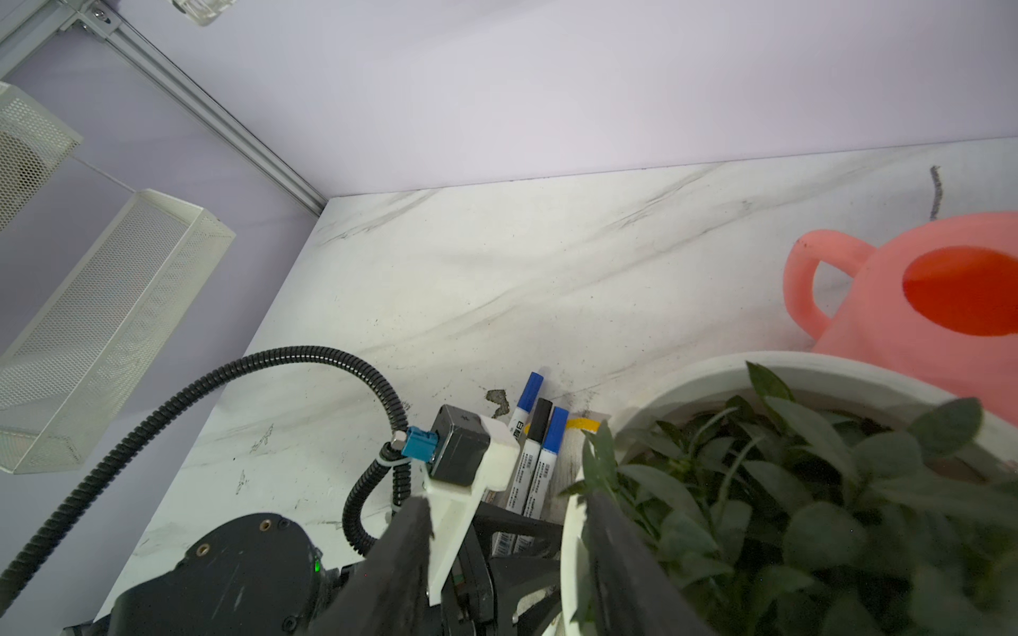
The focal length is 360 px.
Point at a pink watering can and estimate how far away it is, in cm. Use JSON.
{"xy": [924, 319], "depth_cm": 14.8}
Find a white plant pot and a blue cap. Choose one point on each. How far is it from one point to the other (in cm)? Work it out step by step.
White plant pot: at (828, 382), depth ≈ 13.7 cm
Blue cap: at (535, 380), depth ≈ 33.6 cm
Offset in the image plane ≈ 10.2 cm
Depth offset = 33.6 - 13.7 = 19.9 cm
Straight-line distance = √(offset in the image plane² + depth offset²) = √(10.2² + 19.9²) = 22.4 cm
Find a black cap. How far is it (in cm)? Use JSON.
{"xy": [542, 412], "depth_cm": 30.8}
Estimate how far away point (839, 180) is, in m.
0.297
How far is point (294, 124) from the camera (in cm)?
56.0
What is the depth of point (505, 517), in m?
0.251
